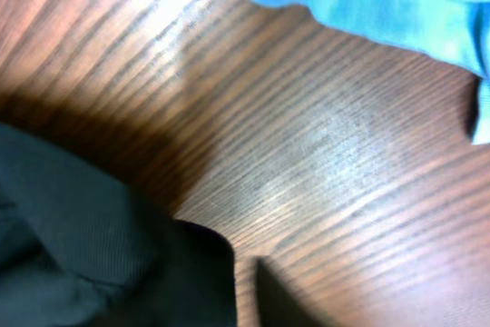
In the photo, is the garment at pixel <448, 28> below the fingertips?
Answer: No
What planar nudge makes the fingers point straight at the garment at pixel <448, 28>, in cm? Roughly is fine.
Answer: Right 8 centimeters; up 7 centimeters
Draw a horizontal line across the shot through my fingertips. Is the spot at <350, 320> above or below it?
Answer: Below
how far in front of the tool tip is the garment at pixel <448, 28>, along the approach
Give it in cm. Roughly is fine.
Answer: About 4 centimeters
